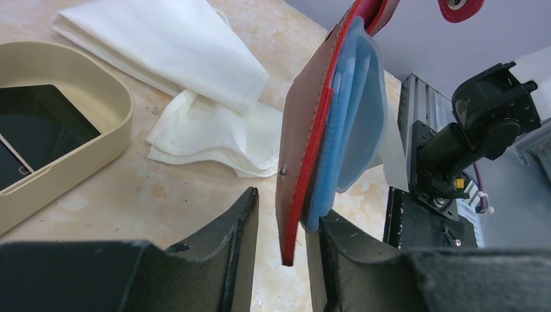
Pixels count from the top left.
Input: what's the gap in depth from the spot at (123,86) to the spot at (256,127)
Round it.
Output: 0.08m.
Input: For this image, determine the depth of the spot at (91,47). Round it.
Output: 0.26m.
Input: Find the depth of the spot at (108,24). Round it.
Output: 0.26m.
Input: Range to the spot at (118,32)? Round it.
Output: 0.26m.
